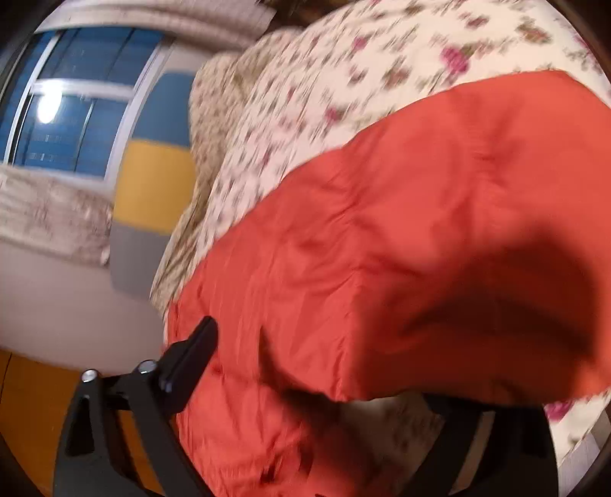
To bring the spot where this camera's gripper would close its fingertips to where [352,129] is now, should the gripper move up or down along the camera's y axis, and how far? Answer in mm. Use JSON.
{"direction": "up", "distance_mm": 139}

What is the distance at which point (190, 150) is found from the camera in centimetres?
90.3

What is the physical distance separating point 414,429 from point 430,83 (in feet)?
0.738

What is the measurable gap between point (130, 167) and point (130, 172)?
0.024 meters

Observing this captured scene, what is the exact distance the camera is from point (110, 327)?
4.124 ft

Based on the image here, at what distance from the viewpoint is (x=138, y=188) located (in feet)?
2.861

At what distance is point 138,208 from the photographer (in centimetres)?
90.0

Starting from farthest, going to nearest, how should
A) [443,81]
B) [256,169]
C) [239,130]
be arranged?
[239,130]
[256,169]
[443,81]

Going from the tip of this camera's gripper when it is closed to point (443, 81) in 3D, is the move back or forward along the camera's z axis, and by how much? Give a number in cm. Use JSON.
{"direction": "back", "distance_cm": 2.2}

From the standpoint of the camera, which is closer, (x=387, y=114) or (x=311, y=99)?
(x=387, y=114)

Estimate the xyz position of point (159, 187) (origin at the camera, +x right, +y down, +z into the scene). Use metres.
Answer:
(-0.671, -0.312, 0.907)

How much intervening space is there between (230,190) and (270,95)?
170mm

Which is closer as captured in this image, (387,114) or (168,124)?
(387,114)

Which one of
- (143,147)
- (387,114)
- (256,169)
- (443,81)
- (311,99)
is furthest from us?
(143,147)

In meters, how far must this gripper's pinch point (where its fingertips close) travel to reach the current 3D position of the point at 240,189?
0.259

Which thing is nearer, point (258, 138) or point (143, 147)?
point (258, 138)

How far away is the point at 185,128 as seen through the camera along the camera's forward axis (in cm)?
86.5

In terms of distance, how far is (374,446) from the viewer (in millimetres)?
115

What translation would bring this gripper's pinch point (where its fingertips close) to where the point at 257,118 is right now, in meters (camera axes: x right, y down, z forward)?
(-0.076, -0.255, 0.198)

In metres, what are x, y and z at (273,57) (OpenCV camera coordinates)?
(-0.062, -0.389, 0.339)

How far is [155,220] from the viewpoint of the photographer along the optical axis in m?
0.946

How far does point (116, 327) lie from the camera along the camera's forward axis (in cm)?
129.1

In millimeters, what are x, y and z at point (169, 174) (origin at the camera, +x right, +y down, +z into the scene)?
(-617, -368, 905)

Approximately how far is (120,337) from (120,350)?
0.511ft

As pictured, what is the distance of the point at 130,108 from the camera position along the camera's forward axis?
0.898 meters

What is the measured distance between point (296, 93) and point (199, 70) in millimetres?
935

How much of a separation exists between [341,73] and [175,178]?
979mm
